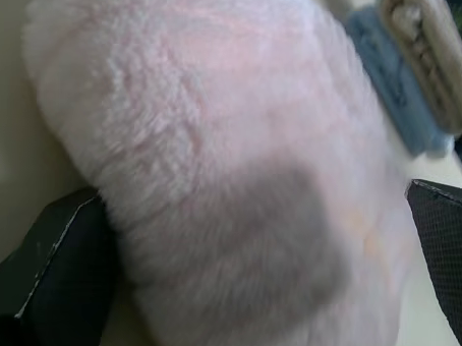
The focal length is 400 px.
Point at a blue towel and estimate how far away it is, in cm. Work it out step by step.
Pixel: (396, 85)
Edges: (352, 13), (437, 155)
Size in the image = √((437 − 352)² + (155 − 13)²) = 165 px
Physical size ≈ 16.2 cm
Distance from the camera = focal length × physical size / size in the image = 400 × 16.2 / 165 = 39.3 cm
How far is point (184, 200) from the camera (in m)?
0.08
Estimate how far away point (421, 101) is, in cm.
38.0
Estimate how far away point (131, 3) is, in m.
0.08
